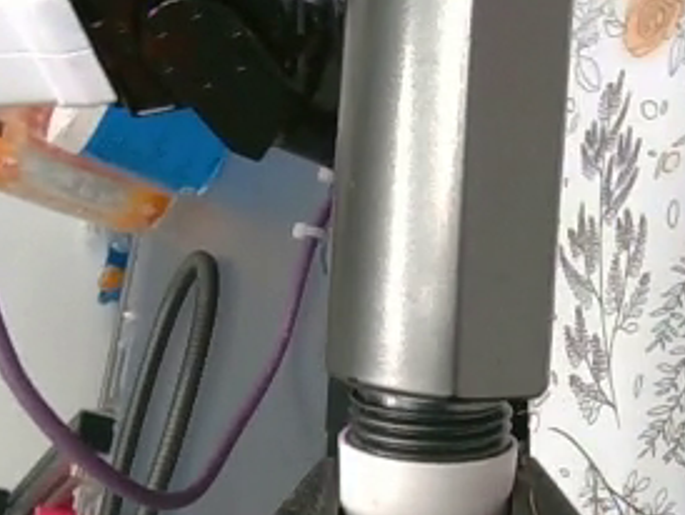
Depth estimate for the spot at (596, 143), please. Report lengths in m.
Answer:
The depth is 0.300 m.
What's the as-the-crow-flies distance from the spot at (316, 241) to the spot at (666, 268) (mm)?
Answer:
Around 258 mm, point to point.
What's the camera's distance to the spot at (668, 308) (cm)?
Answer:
Somewhere near 24.6 cm.
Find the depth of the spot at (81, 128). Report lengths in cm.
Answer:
Roughly 68.5 cm from the viewpoint.
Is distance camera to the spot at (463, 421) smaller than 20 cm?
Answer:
Yes
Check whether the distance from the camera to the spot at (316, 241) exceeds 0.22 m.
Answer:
Yes
